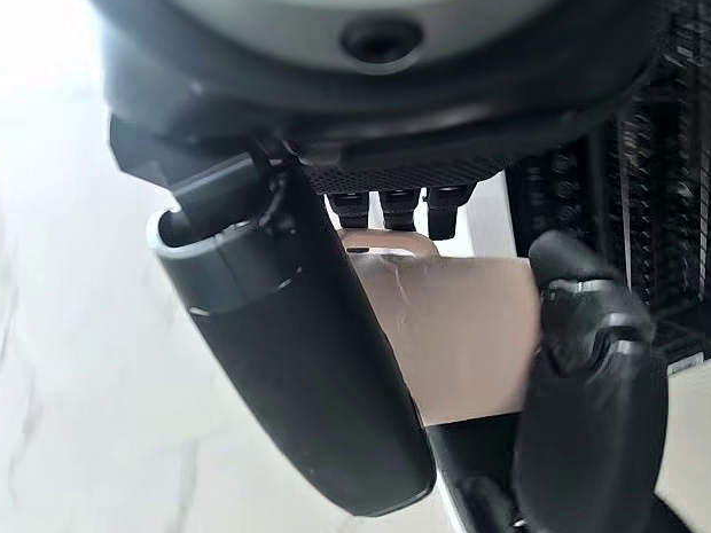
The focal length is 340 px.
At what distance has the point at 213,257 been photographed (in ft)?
0.216

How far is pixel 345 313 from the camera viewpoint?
79mm

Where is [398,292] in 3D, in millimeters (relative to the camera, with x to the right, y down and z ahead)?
(16, 10, 130)

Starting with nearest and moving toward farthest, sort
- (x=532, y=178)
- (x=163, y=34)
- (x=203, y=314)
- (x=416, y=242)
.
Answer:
(x=163, y=34), (x=203, y=314), (x=416, y=242), (x=532, y=178)

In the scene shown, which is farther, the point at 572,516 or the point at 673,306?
the point at 673,306

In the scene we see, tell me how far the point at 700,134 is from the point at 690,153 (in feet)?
0.060

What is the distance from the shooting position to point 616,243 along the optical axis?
375mm

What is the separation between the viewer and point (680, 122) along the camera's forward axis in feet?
1.132

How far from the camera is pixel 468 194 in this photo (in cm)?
11.6

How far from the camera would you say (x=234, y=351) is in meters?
0.076

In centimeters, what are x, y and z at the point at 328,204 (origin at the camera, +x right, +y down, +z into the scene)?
(-1.0, -2.3, 13.0)

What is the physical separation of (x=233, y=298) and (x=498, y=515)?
0.463 ft

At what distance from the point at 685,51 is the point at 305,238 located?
45.1 cm

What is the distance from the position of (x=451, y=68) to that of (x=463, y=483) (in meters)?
0.159

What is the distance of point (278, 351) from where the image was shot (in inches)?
2.94

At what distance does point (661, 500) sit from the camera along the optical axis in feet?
0.434

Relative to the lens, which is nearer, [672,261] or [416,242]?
[416,242]

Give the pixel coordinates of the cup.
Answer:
(447, 337)
